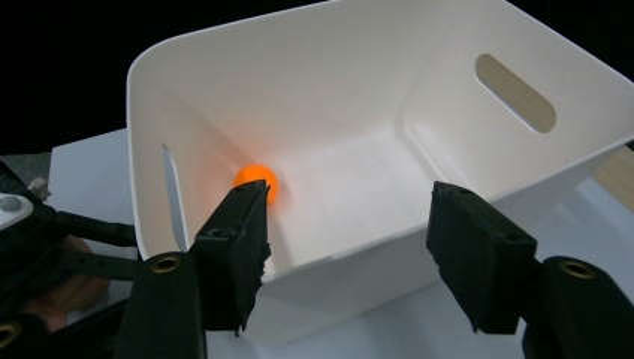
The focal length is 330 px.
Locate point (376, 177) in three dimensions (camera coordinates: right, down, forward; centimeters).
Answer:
(5.9, -0.2, 32.4)

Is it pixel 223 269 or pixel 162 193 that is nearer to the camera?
pixel 223 269

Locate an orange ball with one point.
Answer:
[256, 172]

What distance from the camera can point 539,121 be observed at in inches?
14.71

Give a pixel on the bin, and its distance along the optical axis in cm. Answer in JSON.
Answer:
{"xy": [337, 96], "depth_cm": 30.6}

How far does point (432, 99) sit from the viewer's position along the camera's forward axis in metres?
0.323

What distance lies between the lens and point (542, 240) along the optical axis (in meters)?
0.283

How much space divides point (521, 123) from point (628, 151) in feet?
0.774

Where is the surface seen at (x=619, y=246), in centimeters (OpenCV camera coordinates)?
(26.1, 5.8, 27.8)

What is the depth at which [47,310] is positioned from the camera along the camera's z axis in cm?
20.3

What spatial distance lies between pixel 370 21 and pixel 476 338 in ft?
0.847

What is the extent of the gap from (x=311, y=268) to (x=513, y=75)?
44.0 centimetres

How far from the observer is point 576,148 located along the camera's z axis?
0.698ft

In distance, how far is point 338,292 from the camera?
0.162 meters

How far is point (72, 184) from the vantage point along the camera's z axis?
32.7cm

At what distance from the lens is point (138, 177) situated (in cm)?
15.1

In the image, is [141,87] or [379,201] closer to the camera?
[141,87]

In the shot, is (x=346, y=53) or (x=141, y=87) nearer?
(x=141, y=87)

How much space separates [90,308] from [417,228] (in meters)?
0.271
